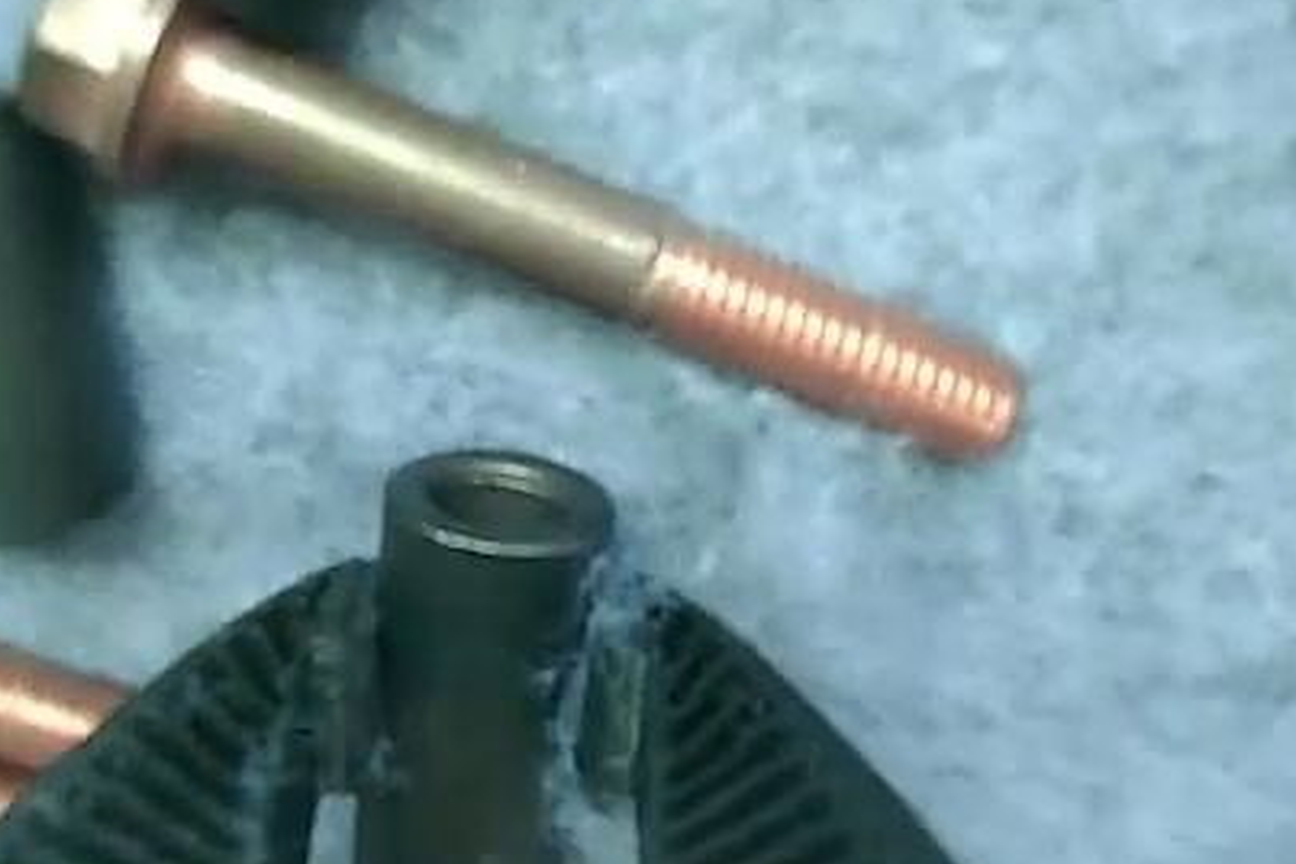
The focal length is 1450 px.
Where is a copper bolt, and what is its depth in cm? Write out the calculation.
Location: (130, 72)
Endpoints: (35, 26), (960, 454)
Size in pixels = sqrt((960 - 35)^2 + (454 - 26)^2) = 1019 px
Physical size ≈ 7.2 cm
Distance = focal length * physical size / size in pixels = 1450 * 7.2 / 1019 = 10.2 cm
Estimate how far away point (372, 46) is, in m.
0.109
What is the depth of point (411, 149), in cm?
10.2
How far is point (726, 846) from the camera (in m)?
0.094
